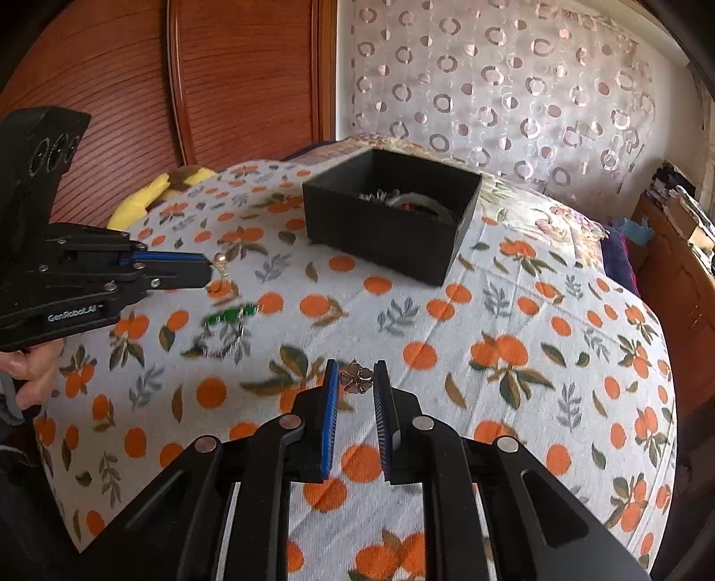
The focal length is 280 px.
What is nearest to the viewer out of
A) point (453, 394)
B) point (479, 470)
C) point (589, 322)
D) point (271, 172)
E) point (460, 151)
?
point (479, 470)

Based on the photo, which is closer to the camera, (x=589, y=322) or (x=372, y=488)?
(x=372, y=488)

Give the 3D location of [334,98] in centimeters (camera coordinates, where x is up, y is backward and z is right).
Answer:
(167.2, -182.1, -17.1)

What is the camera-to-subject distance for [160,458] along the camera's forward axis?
0.361 feet

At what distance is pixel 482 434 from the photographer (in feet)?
0.42

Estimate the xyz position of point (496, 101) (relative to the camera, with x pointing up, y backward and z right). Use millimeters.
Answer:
(1341, -1301, 942)

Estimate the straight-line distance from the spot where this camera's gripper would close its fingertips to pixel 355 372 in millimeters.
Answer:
6

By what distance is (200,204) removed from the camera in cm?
30.7

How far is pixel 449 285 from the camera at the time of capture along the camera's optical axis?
207 mm

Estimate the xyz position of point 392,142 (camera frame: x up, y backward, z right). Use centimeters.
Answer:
(81.6, -123.9, 18.7)

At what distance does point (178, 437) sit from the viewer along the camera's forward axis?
121 mm

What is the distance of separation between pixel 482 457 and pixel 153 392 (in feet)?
0.61

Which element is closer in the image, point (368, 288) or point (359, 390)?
point (359, 390)

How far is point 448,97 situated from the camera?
1455 millimetres

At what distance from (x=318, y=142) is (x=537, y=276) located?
52.83 inches

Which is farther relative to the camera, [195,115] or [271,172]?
[195,115]

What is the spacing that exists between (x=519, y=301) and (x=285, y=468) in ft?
0.68

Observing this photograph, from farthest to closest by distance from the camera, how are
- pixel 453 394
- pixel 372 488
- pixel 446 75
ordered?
pixel 446 75
pixel 453 394
pixel 372 488

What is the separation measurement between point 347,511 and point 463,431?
75mm

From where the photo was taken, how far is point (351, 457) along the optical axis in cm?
12.3

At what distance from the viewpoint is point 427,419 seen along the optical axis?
0.08 meters

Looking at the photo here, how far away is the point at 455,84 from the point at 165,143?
1.79 meters

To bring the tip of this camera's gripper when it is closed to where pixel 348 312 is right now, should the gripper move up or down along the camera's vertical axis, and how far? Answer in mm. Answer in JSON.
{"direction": "up", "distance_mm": 29}

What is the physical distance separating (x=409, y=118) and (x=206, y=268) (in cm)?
212.9

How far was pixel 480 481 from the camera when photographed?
0.201 feet

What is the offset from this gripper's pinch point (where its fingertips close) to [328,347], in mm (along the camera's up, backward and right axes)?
(8, -39, -18)

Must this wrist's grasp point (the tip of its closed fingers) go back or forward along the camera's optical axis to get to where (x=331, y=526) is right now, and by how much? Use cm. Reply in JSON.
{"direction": "back", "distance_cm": 3.2}
